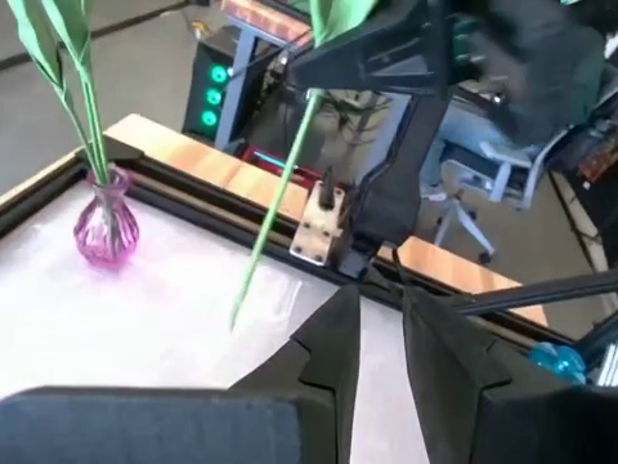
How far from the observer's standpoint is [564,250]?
270.4 cm

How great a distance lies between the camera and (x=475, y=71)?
0.199 meters

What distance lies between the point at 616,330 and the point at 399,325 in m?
0.285

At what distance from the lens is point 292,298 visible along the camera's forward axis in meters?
0.523

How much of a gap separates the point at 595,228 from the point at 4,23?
3.994 metres

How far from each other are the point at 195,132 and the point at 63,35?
193.3 cm

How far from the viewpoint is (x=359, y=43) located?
0.206m

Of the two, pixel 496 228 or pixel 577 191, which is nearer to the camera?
pixel 496 228

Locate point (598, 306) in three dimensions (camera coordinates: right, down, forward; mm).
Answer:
(1679, 431, 2260)

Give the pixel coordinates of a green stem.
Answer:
(269, 219)

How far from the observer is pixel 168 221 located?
0.550 meters

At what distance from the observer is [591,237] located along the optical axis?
292.7 centimetres

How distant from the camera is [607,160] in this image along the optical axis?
298.8 centimetres

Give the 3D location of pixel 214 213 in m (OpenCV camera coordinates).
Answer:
(-0.124, -0.025, 0.569)

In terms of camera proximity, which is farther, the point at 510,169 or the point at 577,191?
the point at 577,191

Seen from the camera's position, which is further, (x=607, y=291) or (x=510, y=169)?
(x=510, y=169)

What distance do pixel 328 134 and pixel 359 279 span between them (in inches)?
84.37

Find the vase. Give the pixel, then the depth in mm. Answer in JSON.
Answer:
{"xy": [106, 231], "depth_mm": 440}

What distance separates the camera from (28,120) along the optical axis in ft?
6.308
